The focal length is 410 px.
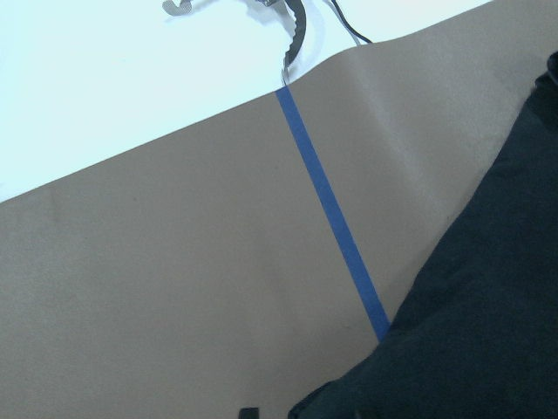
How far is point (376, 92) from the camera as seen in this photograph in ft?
0.93

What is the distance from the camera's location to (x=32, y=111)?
475 mm

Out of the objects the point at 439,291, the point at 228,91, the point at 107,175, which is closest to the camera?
the point at 439,291

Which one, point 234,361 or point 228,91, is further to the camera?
point 228,91

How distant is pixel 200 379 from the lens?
9.74 inches

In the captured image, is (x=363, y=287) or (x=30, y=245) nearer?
(x=363, y=287)

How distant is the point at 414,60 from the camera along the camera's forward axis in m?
0.29

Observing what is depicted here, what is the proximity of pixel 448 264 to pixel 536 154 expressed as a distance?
89 mm

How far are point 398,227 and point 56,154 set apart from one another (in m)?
0.38

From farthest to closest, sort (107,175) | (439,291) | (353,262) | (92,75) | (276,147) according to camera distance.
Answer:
(92,75), (107,175), (276,147), (353,262), (439,291)

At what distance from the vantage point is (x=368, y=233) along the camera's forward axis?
25.5 cm

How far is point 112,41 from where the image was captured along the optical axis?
1.599ft

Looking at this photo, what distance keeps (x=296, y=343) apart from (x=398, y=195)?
0.11 meters

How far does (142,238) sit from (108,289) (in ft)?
0.13

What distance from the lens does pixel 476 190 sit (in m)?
0.25

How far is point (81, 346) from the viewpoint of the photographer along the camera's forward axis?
268 millimetres

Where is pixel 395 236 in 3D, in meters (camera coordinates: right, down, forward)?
(0.072, 0.016, 0.251)

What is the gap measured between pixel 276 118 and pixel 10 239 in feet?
0.72

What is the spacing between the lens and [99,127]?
1.472ft

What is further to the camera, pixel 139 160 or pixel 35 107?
pixel 35 107

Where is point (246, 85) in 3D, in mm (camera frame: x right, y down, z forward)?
(-35, -134, 431)

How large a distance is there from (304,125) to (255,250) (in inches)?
3.73

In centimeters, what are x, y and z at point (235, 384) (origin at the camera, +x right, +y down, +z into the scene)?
(-2.6, 10.3, 24.2)
